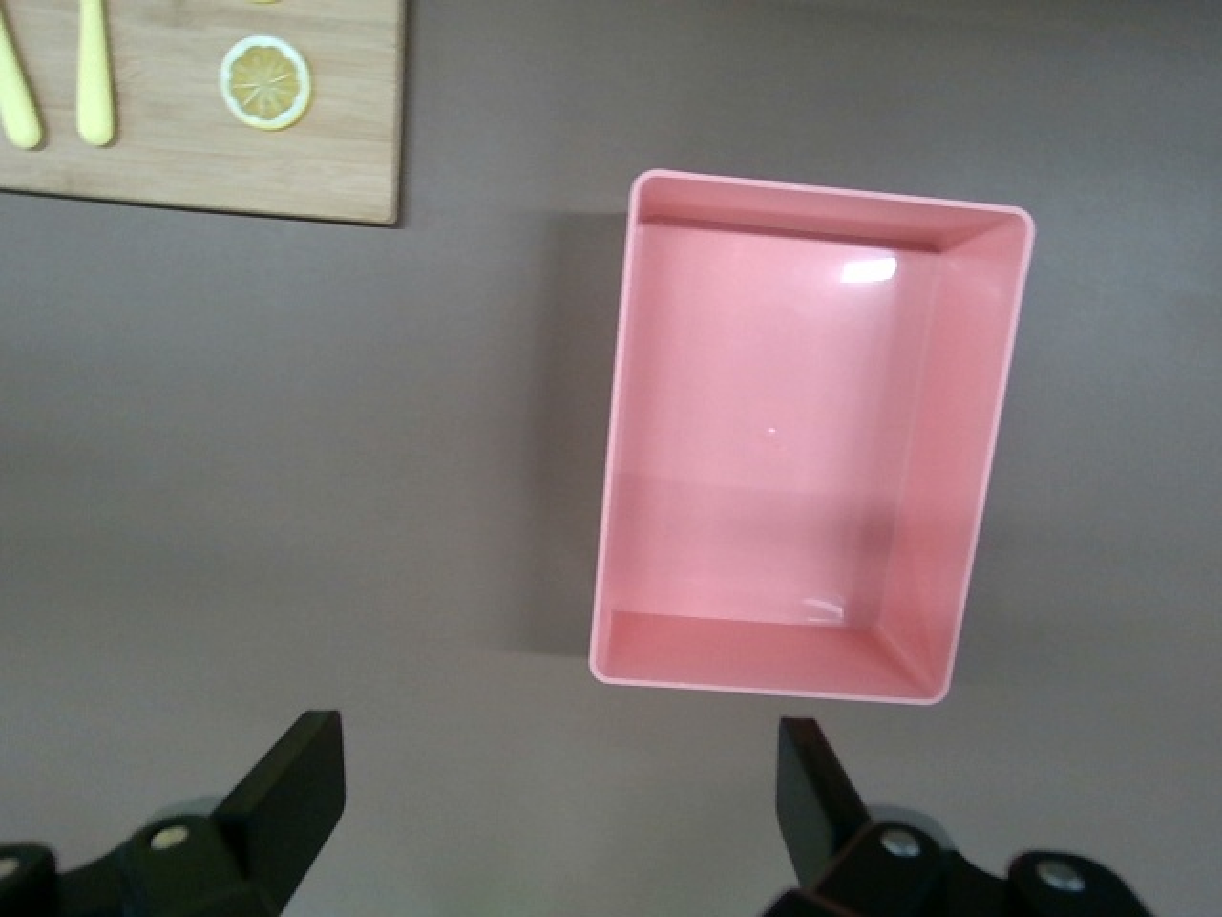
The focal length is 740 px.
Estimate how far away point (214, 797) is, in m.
0.601
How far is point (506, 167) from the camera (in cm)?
51.7
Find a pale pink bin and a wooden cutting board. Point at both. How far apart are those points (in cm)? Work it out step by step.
Pale pink bin: at (812, 362), depth ~ 54.7 cm
Wooden cutting board: at (180, 151), depth ~ 49.8 cm
Difference across the image ~ 46.3 cm
Depth difference = 54.7 - 49.8 = 4.9 cm
Total distance = sqrt(difference across the image**2 + depth difference**2) = sqrt(46.3**2 + 4.9**2) = 46.6 cm
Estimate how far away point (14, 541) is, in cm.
55.8
